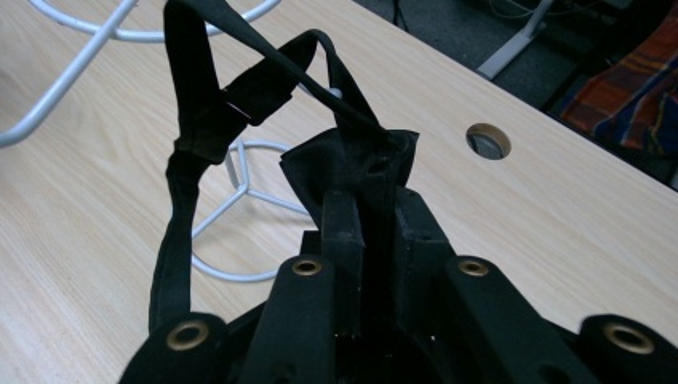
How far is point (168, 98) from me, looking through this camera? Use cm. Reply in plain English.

From where the picture was taken, point (168, 98) is about 36.1 centimeters away.

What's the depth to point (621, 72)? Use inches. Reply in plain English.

In camera coordinates, point (621, 72) has a depth of 31.6 inches.

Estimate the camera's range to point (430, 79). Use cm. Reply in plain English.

The camera sees point (430, 79) at a depth of 41.3 centimeters.

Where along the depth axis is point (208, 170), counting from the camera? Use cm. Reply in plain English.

Along the camera's viewing axis, point (208, 170) is 32.3 centimeters out.

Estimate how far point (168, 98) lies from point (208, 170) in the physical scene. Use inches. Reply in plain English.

A straight line from point (208, 170) to point (168, 98) would be 4.1 inches long.

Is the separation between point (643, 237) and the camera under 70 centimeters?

Yes.

